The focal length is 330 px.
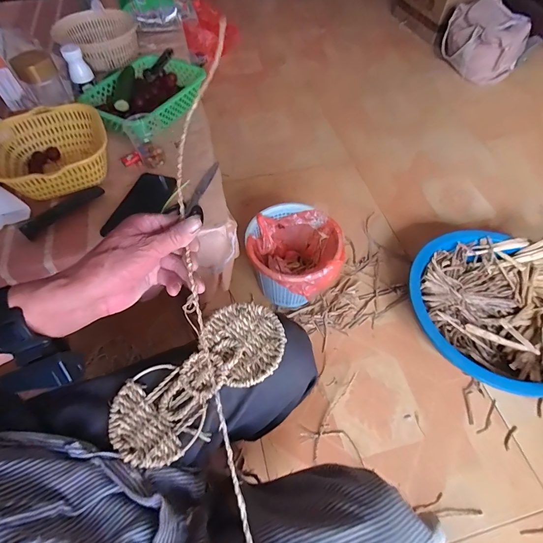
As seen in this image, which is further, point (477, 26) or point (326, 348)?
point (477, 26)

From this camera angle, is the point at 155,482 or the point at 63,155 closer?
the point at 155,482

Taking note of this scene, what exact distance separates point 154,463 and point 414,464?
2.158ft

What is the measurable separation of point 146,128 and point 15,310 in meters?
0.493

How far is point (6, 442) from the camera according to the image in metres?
0.323

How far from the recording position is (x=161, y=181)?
657 millimetres

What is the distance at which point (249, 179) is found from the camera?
125.0 centimetres

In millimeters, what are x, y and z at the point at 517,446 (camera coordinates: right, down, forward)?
(583, 416, 776)

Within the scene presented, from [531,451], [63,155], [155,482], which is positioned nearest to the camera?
[155,482]

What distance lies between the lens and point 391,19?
1.956 meters

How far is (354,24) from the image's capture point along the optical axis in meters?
1.834

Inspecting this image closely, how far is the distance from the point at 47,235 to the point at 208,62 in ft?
4.526

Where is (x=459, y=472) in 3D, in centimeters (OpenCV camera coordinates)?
(43.1, 46.1, 75.1)

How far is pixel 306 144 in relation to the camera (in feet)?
4.551

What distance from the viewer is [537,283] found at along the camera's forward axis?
0.915 meters

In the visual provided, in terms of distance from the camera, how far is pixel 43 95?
761mm

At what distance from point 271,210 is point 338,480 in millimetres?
666

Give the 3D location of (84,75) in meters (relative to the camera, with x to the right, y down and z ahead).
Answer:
(-0.427, -0.446, 0.747)

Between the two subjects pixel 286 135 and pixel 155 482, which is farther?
pixel 286 135

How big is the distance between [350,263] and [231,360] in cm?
73.0

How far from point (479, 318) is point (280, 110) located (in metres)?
1.201

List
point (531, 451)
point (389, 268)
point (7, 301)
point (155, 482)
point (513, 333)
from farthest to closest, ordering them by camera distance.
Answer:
point (389, 268) → point (513, 333) → point (531, 451) → point (155, 482) → point (7, 301)

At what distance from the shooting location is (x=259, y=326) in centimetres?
41.6
